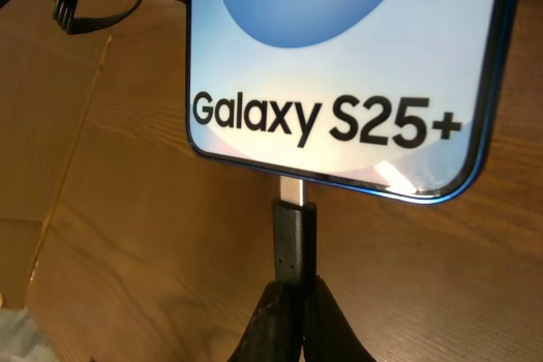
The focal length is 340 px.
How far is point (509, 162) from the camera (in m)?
0.268
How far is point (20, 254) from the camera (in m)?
0.756
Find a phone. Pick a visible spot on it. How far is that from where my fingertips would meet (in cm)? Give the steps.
Where the fingertips would meet: at (285, 307), depth ≈ 9.5 cm
Phone: at (343, 88), depth ≈ 7.2 cm
Forward = object depth - fingertip depth = 7.2 - 9.5 = -2.3 cm
Right of the fingertips ≈ 1.3 cm
Down from the fingertips ≈ -5.6 cm
Total distance = √(forward² + right² + down²) = √((-2.3)² + 1.3² + (-5.6)²) = 6.2 cm
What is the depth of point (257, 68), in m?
0.083
